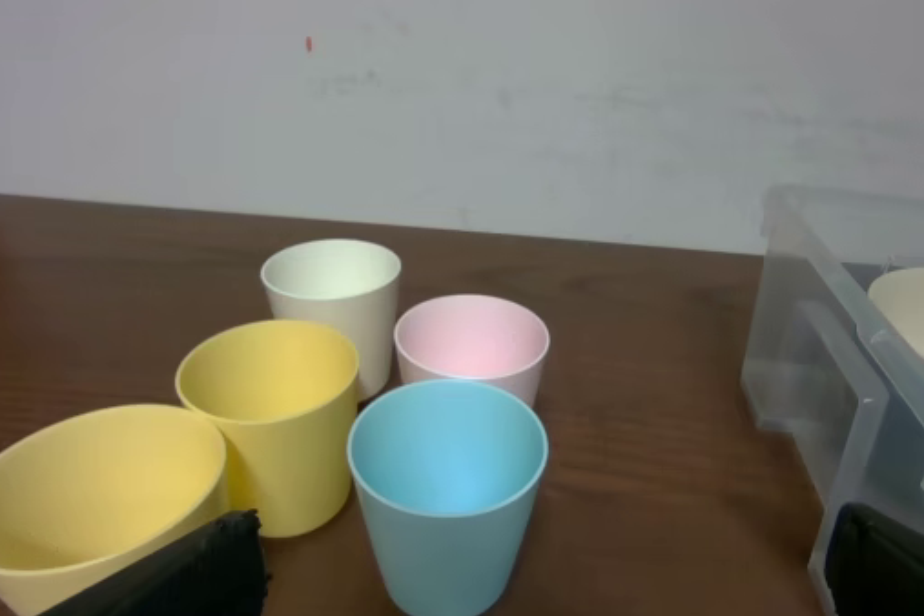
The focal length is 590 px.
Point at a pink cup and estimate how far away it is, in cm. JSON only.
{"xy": [467, 336], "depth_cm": 33.5}
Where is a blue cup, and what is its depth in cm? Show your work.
Position in the image: (447, 440)
Opposite edges: (399, 608), (468, 381)
Apparent size = √((468 - 399)² + (608 - 381)²) = 237 px
Real size ≈ 10.0 cm
Distance from the camera = focal length · real size / apparent size = 590 · 10.0 / 237 = 24.9 cm
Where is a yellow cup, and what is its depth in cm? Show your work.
Position in the image: (265, 379)
Opposite edges: (244, 325), (335, 512)
Apparent size = √((335 - 244)² + (512 - 325)²) = 208 px
Real size ≈ 10.1 cm
Distance from the camera = focal length · real size / apparent size = 590 · 10.1 / 208 = 28.6 cm
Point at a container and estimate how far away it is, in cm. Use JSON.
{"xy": [897, 456], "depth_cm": 22.9}
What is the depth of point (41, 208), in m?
0.582
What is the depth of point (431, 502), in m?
0.283
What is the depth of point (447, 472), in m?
0.280
